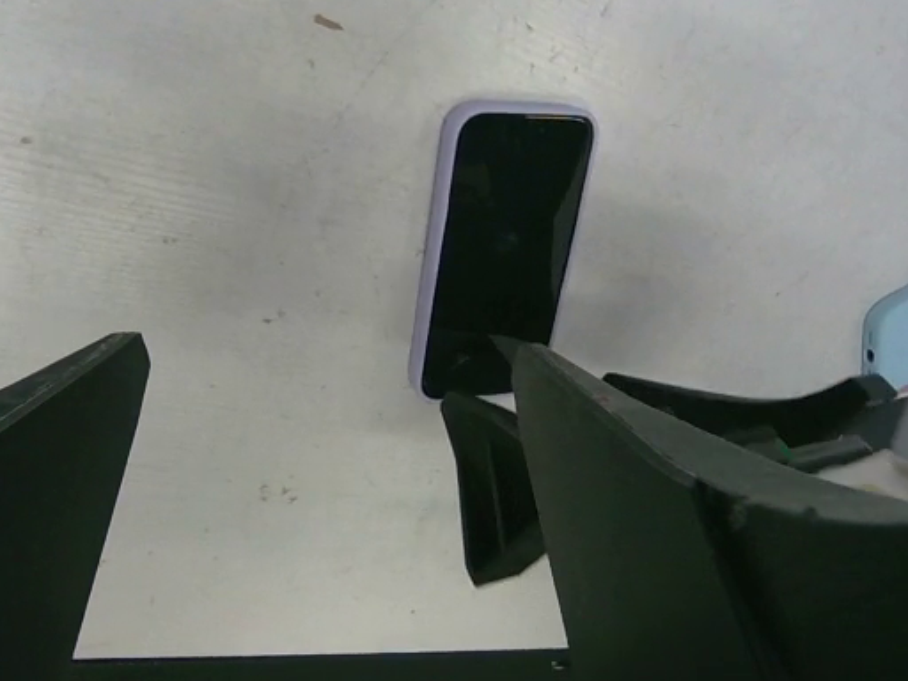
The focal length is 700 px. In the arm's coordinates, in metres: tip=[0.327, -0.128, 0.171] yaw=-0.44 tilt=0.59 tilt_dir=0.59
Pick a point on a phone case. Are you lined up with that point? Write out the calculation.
Phone case: at (483, 105)
Where the gripper would land: (221, 176)
Error right in the picture ≈ 0.115 m
Error up in the picture ≈ 0.024 m
Picture right, in the arm's axes = (cos(yaw), sin(yaw)) = (cos(-0.44), sin(-0.44)) = (0.905, -0.426)
Picture up, in the arm's axes = (-sin(yaw), cos(yaw)) = (0.426, 0.905)
Move = error right × picture right + error up × picture up = 0.115 × (0.905, -0.426) + 0.024 × (0.426, 0.905) = (0.114, -0.027) m
New position = tip + move = (0.327, -0.128) + (0.114, -0.027) = (0.441, -0.155) m
Length of the move = √(0.114² + (-0.027)²) = 0.117 m
Lined up (within 0.02 m)? 0.117 ≥ 0.02, so no
